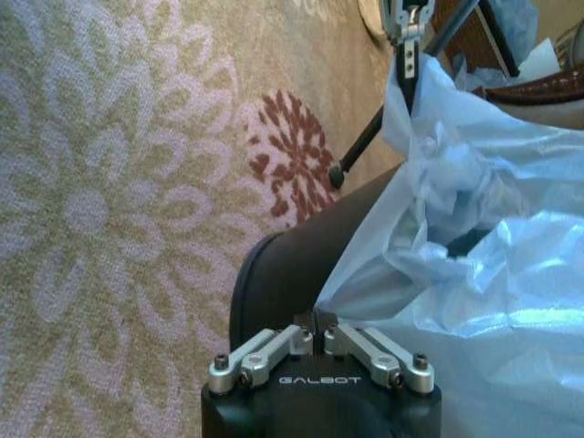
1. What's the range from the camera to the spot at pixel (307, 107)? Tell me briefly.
23.5 inches.
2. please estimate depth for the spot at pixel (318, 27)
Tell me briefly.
Around 27.5 inches.
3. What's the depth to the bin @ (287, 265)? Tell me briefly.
12.9 inches from the camera.
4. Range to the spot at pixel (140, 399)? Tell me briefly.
Looks like 11.6 inches.
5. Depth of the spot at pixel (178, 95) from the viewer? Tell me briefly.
It's about 15.8 inches away.
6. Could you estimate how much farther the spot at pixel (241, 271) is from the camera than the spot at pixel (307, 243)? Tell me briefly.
It's 3.1 inches farther away.
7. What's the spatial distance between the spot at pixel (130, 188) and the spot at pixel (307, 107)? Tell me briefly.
Looks like 14.4 inches.
